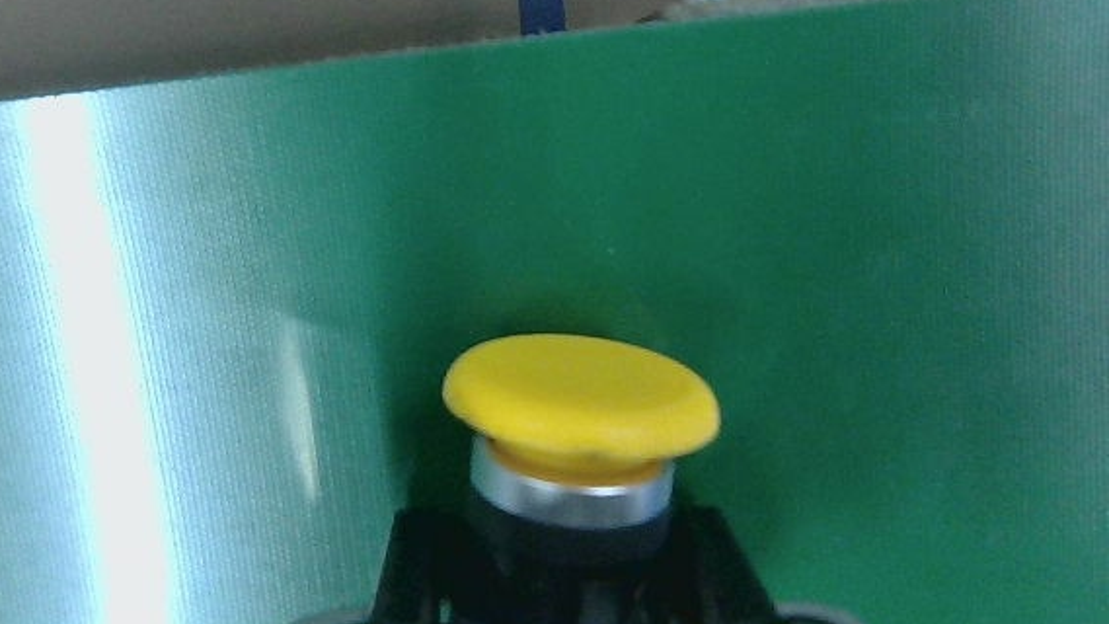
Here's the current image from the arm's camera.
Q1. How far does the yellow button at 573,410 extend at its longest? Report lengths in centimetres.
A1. Probably 3.9 centimetres.

